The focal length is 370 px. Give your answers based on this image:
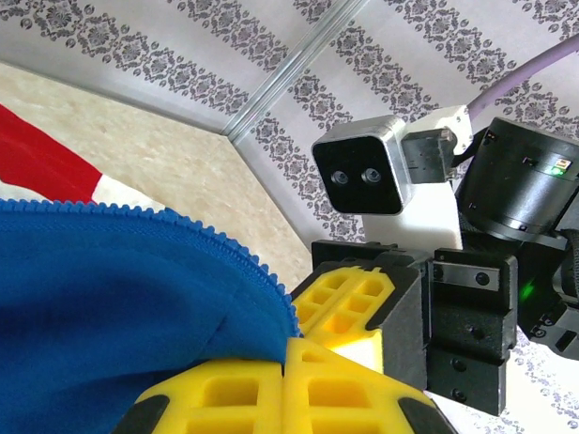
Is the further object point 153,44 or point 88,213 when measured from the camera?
point 153,44

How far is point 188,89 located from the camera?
2.422 ft

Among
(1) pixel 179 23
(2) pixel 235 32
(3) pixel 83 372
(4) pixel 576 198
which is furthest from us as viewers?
(2) pixel 235 32

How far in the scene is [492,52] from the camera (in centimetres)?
67.3

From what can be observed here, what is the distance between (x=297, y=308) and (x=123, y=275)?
0.09m

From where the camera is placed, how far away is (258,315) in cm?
8.2

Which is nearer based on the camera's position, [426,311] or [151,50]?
[426,311]

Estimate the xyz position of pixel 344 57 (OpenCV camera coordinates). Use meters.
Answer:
(0.120, -0.345, 0.806)

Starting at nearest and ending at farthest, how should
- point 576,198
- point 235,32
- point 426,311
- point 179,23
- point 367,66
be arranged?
point 426,311 < point 576,198 < point 179,23 < point 235,32 < point 367,66

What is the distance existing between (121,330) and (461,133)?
0.16 metres

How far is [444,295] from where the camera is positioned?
178mm

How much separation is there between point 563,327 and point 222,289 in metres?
0.23

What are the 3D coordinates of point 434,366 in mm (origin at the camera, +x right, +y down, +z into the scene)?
(68, 71, 174)

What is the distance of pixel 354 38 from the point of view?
2.613 ft

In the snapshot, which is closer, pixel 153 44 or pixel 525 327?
pixel 525 327

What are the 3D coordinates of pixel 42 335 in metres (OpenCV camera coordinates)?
(-0.063, 0.030, 0.091)

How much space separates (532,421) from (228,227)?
0.63 metres

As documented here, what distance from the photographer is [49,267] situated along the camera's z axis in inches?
3.54

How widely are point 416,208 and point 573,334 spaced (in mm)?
136

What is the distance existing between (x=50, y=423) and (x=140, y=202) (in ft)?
1.22

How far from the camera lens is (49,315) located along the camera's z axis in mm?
91

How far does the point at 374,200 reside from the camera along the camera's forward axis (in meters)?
0.18

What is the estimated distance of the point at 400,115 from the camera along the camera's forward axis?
0.75 metres
